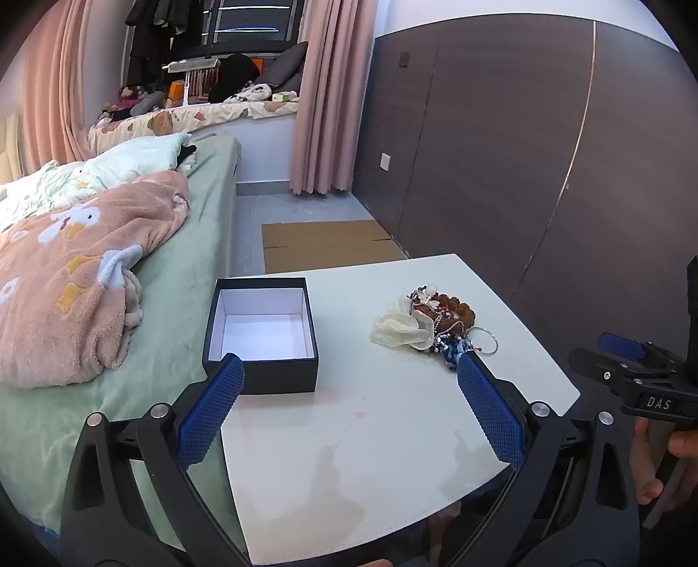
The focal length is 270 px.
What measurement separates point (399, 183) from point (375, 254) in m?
0.398

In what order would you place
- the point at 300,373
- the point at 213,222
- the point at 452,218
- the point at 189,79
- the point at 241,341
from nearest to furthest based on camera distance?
the point at 300,373, the point at 241,341, the point at 213,222, the point at 452,218, the point at 189,79

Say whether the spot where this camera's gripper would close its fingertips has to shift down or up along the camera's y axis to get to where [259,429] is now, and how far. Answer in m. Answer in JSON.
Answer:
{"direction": "down", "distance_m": 0.107}

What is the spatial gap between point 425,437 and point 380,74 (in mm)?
1777

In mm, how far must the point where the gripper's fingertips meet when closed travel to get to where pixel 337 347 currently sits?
187

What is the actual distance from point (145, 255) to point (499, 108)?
3.484ft

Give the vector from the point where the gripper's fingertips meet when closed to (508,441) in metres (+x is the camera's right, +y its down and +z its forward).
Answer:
(0.048, 0.014, -0.071)

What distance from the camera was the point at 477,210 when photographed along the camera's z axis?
34.09 inches

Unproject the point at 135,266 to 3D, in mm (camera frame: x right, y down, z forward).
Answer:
(-374, -23, 360)

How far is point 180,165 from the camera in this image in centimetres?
72.4

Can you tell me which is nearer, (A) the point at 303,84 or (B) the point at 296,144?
(A) the point at 303,84

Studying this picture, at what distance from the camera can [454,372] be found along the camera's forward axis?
299mm

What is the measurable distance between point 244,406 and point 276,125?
1.726m

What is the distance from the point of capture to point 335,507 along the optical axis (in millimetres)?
167

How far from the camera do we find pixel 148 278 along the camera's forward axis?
0.345 meters

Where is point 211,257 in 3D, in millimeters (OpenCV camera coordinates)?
(-248, -39, 439)

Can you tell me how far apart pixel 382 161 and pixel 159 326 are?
1.458 m

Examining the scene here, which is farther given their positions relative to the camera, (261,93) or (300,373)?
(261,93)

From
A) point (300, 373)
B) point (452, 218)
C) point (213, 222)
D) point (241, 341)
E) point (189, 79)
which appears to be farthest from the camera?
point (189, 79)

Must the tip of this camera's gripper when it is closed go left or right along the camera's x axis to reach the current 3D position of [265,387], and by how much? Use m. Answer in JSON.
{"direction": "left", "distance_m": 0.081}

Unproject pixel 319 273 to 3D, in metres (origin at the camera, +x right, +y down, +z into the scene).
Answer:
(-0.045, -0.009, 0.417)

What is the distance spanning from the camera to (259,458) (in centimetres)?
19.2

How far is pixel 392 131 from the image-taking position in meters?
1.303

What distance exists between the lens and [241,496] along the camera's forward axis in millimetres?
158

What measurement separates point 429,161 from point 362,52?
0.921 m

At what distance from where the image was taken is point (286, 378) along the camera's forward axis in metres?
0.233
